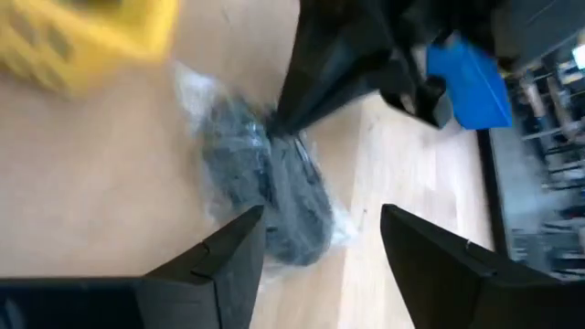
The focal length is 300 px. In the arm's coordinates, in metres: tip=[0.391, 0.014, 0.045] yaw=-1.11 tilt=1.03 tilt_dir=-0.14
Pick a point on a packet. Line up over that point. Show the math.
Packet: pixel (265, 187)
Going straight down, the gripper lands at: (246, 236)
Offset right in the image ≈ 0.006 m
Offset up in the image ≈ 0.025 m
Image right, in the arm's axes = (cos(yaw), sin(yaw)) = (cos(-1.11), sin(-1.11)) = (0.445, -0.896)
Image up, in the arm's axes = (-sin(yaw), cos(yaw)) = (0.896, 0.445)
Move = offset right × image right + offset up × image up = 0.006 × (0.445, -0.896) + 0.025 × (0.896, 0.445) = (0.025, 0.006) m
Target = tip + move = (0.391, 0.014) + (0.025, 0.006) = (0.416, 0.020) m
Distance to move = √(0.025² + 0.006²) = 0.026 m
Already lined up (within 0.02 m)? 0.026 ≥ 0.02, so no
